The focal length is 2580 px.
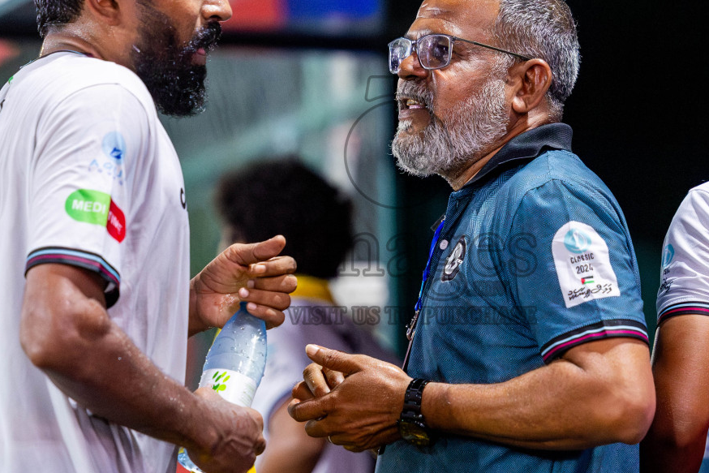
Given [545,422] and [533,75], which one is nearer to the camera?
[545,422]

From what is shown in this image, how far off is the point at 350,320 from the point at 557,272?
3.67 m

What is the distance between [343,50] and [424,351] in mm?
6824

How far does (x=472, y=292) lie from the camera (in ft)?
16.4

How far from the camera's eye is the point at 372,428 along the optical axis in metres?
4.96

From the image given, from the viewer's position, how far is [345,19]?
1094 cm

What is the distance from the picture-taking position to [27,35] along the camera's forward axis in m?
11.5

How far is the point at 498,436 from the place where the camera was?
474cm

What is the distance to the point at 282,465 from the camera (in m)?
7.48

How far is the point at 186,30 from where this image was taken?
471 centimetres

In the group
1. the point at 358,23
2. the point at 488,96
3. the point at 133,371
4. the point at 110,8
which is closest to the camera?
the point at 133,371

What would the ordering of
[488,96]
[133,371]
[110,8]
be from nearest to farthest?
1. [133,371]
2. [110,8]
3. [488,96]

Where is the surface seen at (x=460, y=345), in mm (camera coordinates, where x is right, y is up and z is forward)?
(206, -212, 5027)

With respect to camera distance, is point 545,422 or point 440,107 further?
point 440,107

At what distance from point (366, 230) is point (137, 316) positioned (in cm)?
789

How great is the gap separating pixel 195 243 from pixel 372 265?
6.51ft

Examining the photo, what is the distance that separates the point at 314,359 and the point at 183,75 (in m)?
0.67

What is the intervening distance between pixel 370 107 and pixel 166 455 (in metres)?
7.73

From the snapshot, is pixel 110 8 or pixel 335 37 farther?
pixel 335 37

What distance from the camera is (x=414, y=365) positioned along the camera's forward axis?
5257mm

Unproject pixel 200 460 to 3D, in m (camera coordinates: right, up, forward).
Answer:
(-0.25, -0.37, 4.22)

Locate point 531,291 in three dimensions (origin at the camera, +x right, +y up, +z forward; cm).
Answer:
(33, -10, 475)

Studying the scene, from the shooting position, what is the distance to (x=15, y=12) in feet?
34.8
